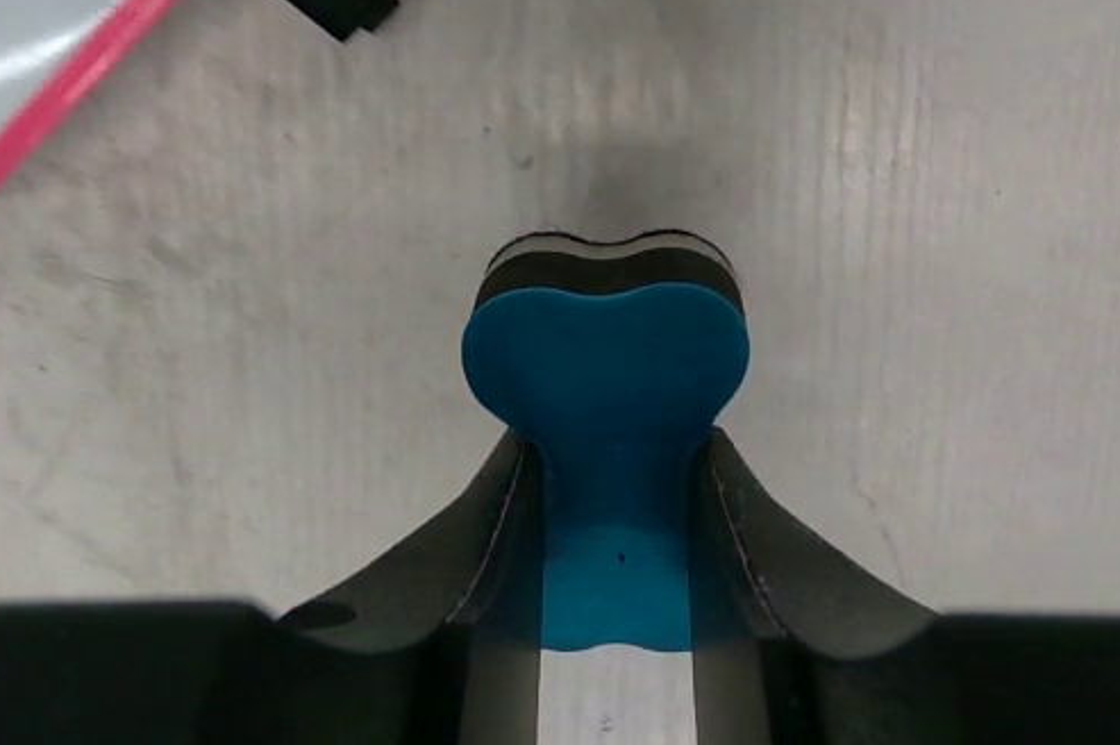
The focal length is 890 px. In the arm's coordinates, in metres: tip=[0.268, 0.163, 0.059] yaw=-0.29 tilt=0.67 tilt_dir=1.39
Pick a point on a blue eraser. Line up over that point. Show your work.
Blue eraser: pixel (607, 357)
Going straight down, the gripper lands at: (619, 450)
Gap right in the image ≈ 0.001 m
Gap up in the image ≈ 0.022 m
Image right, in the arm's axes = (cos(yaw), sin(yaw)) = (cos(-0.29), sin(-0.29)) = (0.958, -0.286)
Image up, in the arm's axes = (-sin(yaw), cos(yaw)) = (0.286, 0.958)
Move = gap right × image right + gap up × image up = 0.001 × (0.958, -0.286) + 0.022 × (0.286, 0.958) = (0.007, 0.021) m
New position = tip + move = (0.268, 0.163) + (0.007, 0.021) = (0.275, 0.184) m
Distance to move = √(0.007² + 0.021²) = 0.022 m
Already lined up (within 0.02 m)? 0.022 ≥ 0.02, so no
